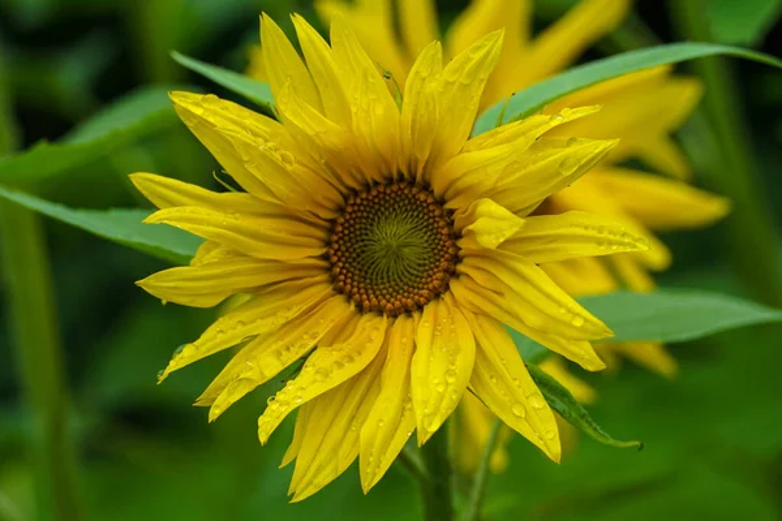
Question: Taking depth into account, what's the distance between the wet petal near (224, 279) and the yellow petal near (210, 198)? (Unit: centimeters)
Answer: 2.3 centimetres.

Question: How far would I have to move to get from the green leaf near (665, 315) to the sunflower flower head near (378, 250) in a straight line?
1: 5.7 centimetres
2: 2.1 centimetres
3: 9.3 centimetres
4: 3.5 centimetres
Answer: 3

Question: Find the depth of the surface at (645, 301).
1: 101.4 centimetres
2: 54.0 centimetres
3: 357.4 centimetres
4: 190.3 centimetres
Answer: 2

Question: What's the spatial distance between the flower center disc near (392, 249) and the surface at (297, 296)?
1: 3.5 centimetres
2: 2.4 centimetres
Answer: 1

